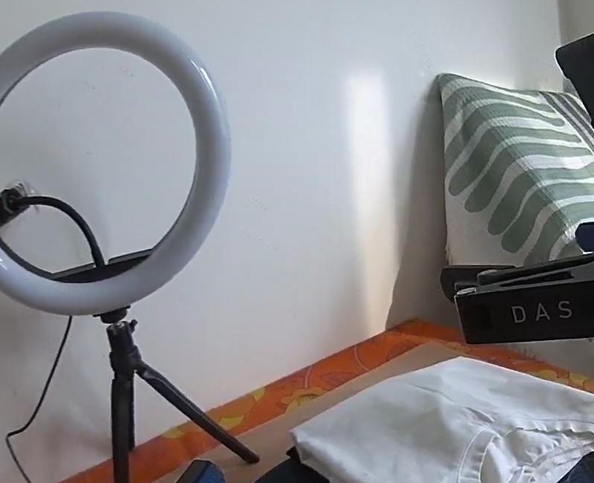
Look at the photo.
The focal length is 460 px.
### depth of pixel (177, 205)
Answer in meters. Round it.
0.53 m

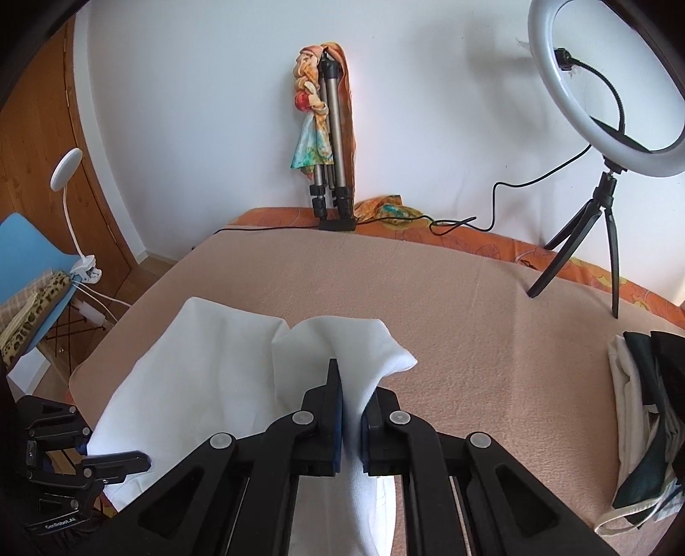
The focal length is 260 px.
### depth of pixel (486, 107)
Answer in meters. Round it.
0.28 m

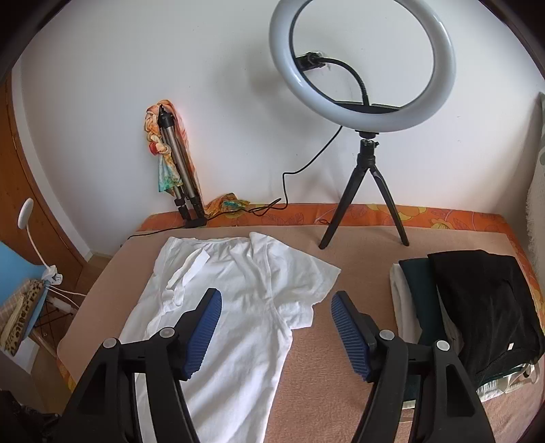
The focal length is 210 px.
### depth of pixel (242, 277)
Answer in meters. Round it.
0.36 m

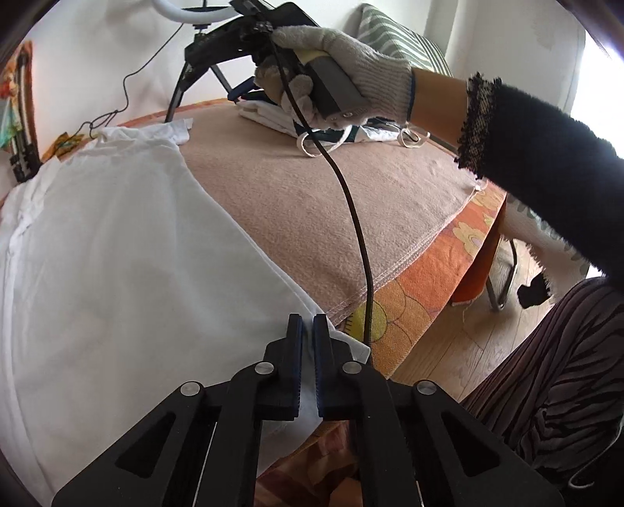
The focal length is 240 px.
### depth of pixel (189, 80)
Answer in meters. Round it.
0.20 m

